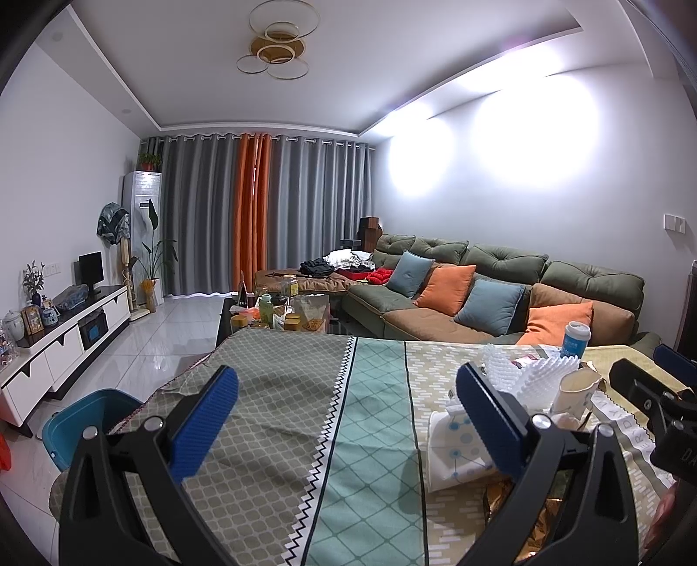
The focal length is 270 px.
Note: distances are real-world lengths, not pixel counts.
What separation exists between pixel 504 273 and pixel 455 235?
921 millimetres

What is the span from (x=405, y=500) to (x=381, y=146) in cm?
417.3

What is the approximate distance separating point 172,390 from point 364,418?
236 millimetres

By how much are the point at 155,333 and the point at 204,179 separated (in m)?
2.14

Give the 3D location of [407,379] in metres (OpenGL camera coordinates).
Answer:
(0.081, -0.127, -0.359)

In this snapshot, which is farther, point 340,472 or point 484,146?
point 484,146

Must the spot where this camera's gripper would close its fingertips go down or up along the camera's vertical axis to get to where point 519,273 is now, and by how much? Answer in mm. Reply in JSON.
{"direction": "up", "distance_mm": 137}

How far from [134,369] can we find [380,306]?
6.276ft

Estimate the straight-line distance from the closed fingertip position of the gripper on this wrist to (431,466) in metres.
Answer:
0.14

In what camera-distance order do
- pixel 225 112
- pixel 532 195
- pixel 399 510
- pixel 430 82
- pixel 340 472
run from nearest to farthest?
pixel 399 510 → pixel 340 472 → pixel 532 195 → pixel 430 82 → pixel 225 112

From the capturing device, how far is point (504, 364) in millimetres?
307

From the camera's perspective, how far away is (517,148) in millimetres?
1621

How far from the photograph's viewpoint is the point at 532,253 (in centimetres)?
146.9

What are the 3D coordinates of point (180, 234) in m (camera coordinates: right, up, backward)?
(-2.266, 0.738, -3.022)

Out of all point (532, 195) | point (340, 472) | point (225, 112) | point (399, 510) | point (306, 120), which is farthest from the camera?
point (306, 120)

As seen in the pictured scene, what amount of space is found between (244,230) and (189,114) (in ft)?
5.84

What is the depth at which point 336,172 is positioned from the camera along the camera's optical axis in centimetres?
362.7

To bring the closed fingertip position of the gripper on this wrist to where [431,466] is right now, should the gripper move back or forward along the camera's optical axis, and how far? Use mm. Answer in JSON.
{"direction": "forward", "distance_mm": 47}

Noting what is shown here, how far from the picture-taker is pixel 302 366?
36.5 centimetres

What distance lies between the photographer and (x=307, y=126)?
3148 mm

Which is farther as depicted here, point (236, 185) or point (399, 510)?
point (236, 185)

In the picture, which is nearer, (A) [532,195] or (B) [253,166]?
(A) [532,195]

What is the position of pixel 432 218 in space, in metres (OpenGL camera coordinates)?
(0.888, 0.761, -2.702)

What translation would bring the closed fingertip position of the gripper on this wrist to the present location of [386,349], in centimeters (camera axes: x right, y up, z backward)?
(6.2, -6.4, -30.4)

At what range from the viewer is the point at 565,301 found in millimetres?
1112

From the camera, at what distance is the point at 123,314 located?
196.4cm

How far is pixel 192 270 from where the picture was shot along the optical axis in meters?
3.17
